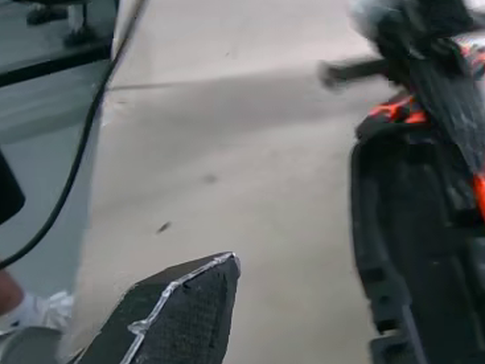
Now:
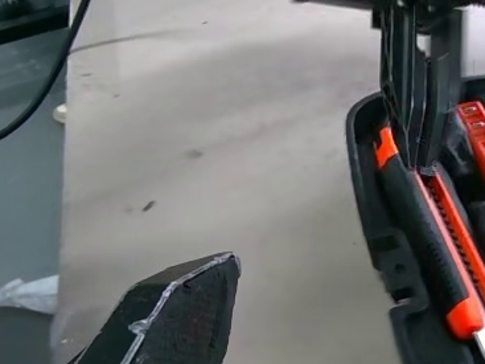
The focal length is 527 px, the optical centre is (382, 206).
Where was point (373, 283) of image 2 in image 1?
[362, 313]
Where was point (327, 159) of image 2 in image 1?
[333, 189]
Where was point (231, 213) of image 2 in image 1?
[237, 238]
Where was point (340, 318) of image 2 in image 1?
[328, 345]
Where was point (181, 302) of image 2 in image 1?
on the gripper
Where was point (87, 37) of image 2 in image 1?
[126, 67]
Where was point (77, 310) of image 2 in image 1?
[85, 323]
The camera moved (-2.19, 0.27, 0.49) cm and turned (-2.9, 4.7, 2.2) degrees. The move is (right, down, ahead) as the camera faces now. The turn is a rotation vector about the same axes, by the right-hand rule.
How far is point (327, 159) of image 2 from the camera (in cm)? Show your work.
Match in image 1: (333, 189)
Lens distortion: small
With the camera's turn undone = (333, 189) rotated by (2.9, -4.7, -2.2) degrees = (288, 165)
Disparity in x = 288 − 327 = -39 px
Pixels from centre = 288 − 382 = -94 px
Depth = (focal length × move right − pixels from centre × move ahead) ÷ disparity = (527 × (-2.19) − (-94) × 0.49) ÷ (-39) = (-1154.13 − (-46.06)) ÷ (-39) = -1108.07 ÷ (-39) = 28.4 cm
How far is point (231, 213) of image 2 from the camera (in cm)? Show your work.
Match in image 1: (237, 238)
Lens distortion: small
With the camera's turn undone = (237, 238) rotated by (2.9, -4.7, -2.2) degrees = (191, 218)
Disparity in x = 191 − 231 = -40 px
Pixels from centre = 191 − 382 = -191 px
Depth = (focal length × move right − pixels from centre × move ahead) ÷ disparity = (527 × (-2.19) − (-191) × 0.49) ÷ (-40) = (-1154.13 − (-93.59)) ÷ (-40) = -1060.54 ÷ (-40) = 26.5 cm
